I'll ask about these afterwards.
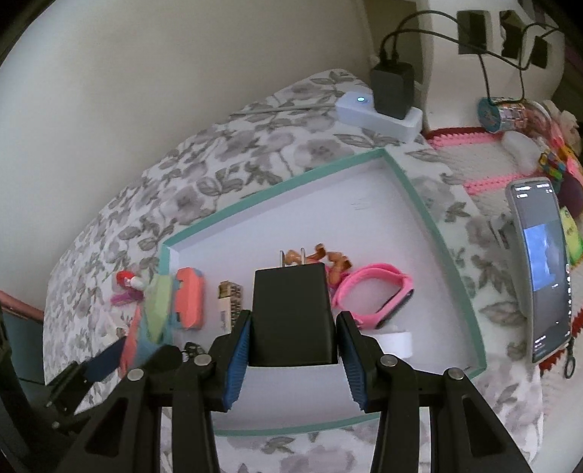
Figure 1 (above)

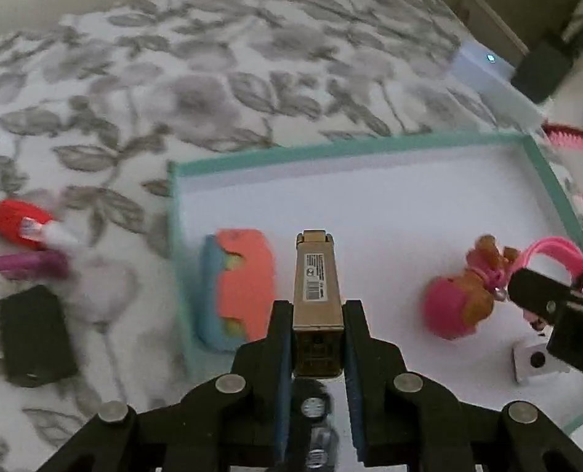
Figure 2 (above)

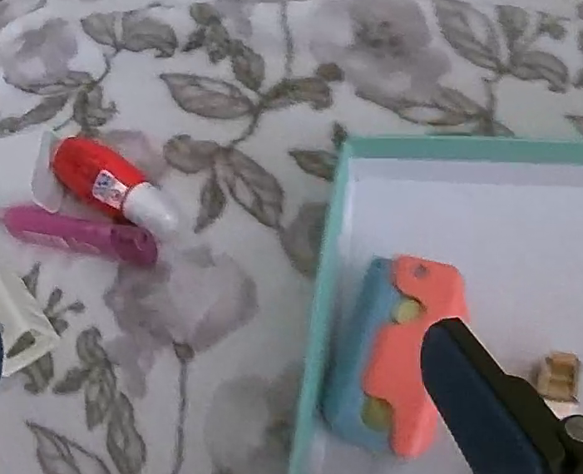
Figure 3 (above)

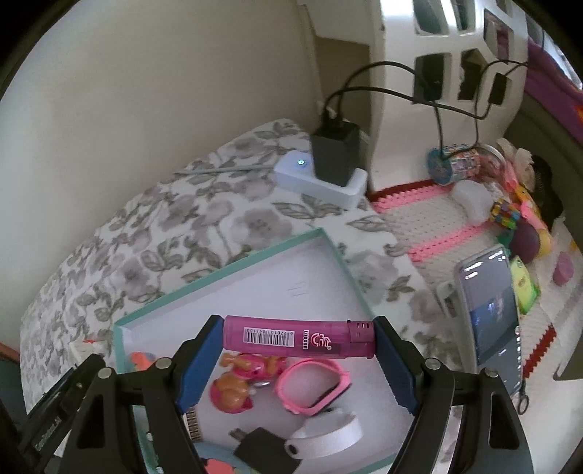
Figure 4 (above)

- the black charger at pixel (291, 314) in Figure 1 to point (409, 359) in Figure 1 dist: 12.8 centimetres
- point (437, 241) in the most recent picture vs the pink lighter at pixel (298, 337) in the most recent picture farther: Point (437, 241) in the most recent picture
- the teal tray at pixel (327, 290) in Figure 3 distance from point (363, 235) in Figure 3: 3.9 centimetres
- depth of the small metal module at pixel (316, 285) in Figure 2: 12.4 centimetres
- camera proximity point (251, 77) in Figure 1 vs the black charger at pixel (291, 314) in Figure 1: The black charger at pixel (291, 314) in Figure 1
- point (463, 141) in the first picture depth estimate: 23.8 centimetres
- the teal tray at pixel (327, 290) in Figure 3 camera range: 18.4 centimetres
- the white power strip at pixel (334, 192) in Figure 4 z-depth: 25.2 centimetres
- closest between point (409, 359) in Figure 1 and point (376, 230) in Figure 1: Point (409, 359) in Figure 1
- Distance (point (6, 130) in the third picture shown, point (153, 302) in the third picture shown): 15.4 centimetres
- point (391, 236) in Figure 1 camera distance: 20.9 centimetres
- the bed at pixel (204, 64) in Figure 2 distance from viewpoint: 30.7 centimetres
